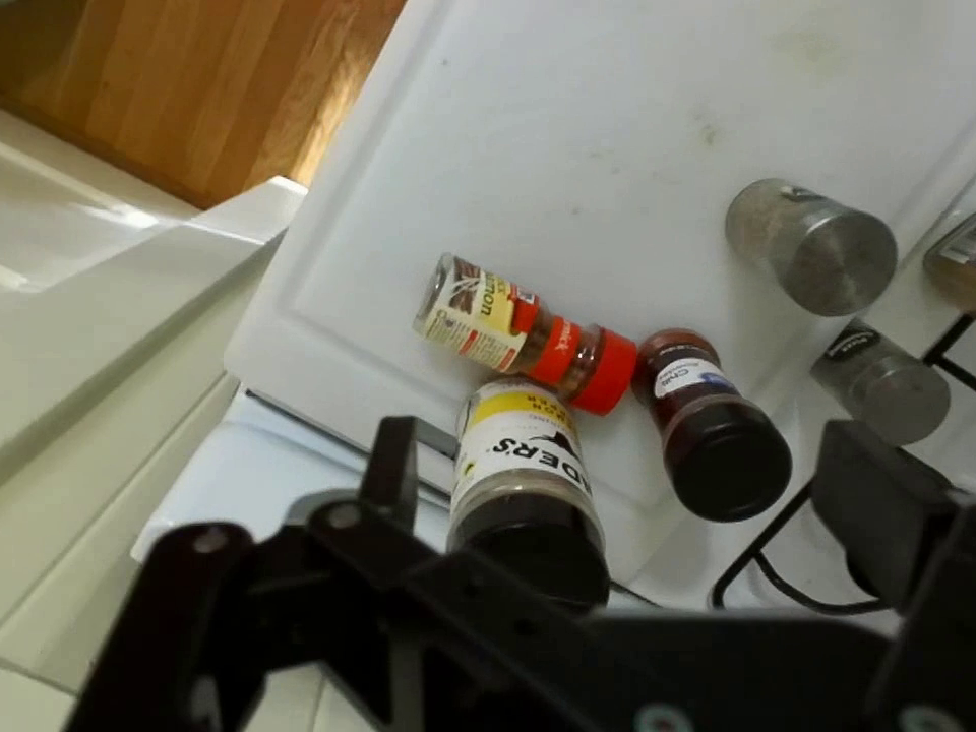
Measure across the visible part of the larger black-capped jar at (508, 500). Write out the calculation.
True size ~ 6.2 cm
Endpoints: (450, 510), (590, 486)
Apparent size = sqrt((590 - 450)**2 + (510 - 486)**2) = 142 px
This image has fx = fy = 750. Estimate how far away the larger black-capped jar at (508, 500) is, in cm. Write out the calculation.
Distance = focal length * true size / apparent size = 750 * 6.2 / 142 = 32.7 cm
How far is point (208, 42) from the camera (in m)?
1.244
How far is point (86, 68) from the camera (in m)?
1.260
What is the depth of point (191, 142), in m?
1.299
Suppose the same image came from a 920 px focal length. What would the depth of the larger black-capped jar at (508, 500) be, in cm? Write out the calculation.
Distance = focal length * true size / apparent size = 920 * 6.2 / 142 = 40.2 cm
